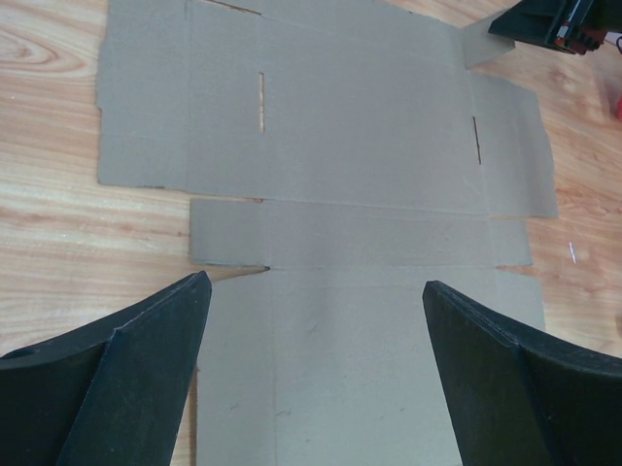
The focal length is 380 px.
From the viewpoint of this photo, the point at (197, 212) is 11.7in away.
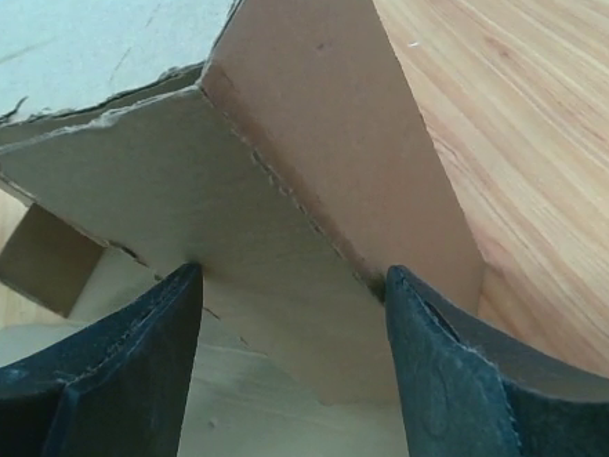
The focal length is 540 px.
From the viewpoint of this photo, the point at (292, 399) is 9.8in away.
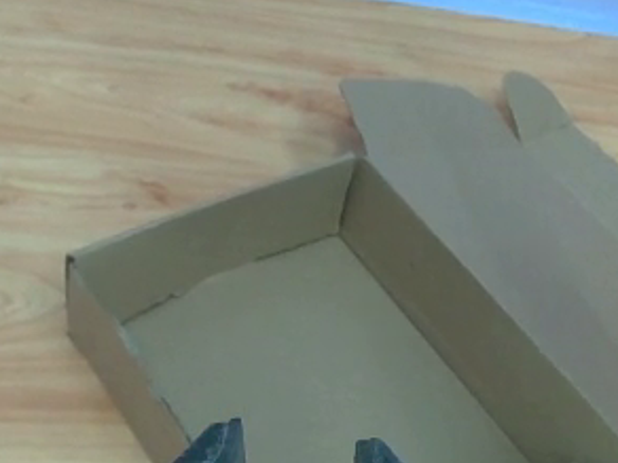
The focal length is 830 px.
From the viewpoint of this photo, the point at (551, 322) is 18.0in away.
